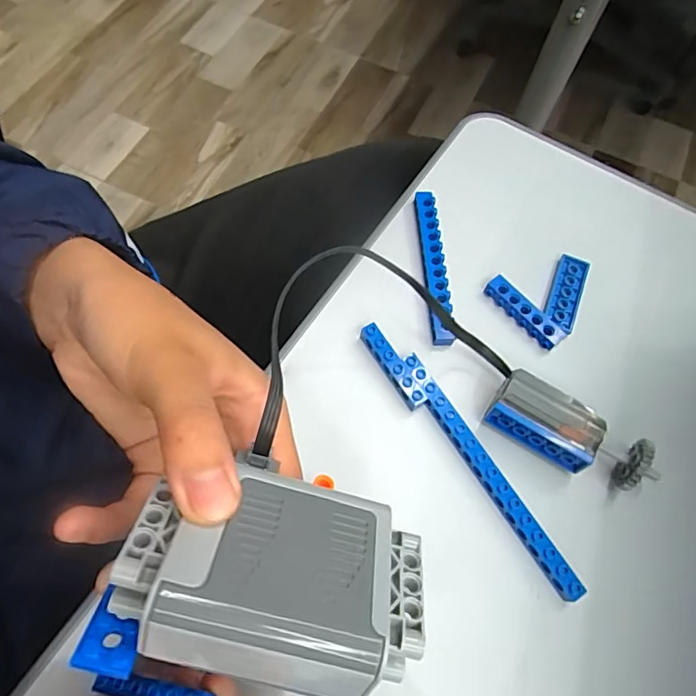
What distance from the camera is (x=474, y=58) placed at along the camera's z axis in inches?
47.52

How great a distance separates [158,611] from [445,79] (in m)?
1.342

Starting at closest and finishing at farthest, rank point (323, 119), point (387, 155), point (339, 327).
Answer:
point (339, 327) < point (387, 155) < point (323, 119)

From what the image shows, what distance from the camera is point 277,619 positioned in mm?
138

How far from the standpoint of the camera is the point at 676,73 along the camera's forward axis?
1.093 m

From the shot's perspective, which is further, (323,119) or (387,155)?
(323,119)

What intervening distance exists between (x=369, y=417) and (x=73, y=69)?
4.354 ft

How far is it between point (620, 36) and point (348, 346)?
1.341m

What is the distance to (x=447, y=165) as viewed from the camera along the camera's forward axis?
0.364 meters

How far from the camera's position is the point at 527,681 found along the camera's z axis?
0.209 meters

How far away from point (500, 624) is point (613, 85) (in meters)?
1.524

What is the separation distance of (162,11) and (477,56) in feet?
2.627

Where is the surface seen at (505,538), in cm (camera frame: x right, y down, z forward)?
(7.1, 8.5, 23.1)

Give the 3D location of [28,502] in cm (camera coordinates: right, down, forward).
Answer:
(-18.7, 9.1, 30.1)

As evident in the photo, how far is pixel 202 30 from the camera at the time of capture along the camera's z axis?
1.229 metres

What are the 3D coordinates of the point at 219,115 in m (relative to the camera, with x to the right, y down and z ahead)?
(-0.292, -0.530, 1.173)

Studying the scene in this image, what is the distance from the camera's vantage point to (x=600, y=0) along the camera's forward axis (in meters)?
0.583

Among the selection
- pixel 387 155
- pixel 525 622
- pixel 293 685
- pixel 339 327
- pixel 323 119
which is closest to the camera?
pixel 293 685

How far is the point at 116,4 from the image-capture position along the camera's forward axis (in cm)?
132.5

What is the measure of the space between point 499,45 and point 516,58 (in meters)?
0.056

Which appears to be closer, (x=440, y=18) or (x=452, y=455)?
(x=452, y=455)

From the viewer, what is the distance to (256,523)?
0.509ft
